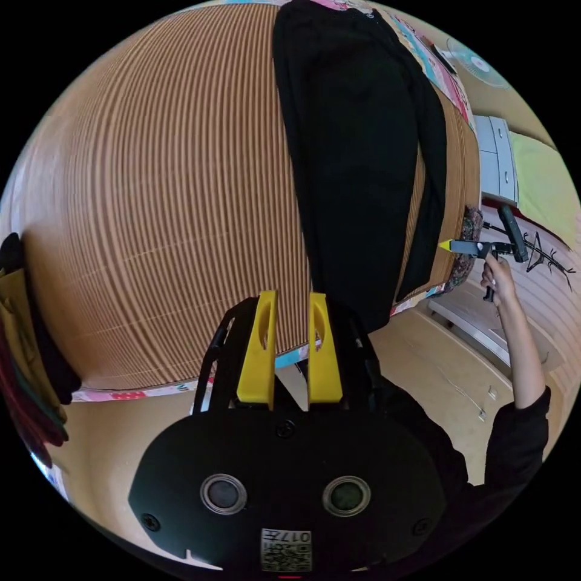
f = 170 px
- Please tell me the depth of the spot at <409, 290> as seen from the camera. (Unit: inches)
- 28.1 inches or so.
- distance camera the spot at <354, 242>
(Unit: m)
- The spot at <354, 242> sits about 0.422 metres away.
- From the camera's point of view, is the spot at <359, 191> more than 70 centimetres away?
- no
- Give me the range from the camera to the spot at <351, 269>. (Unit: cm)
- Close to 46.5 centimetres.
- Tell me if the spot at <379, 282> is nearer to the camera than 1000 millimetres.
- yes
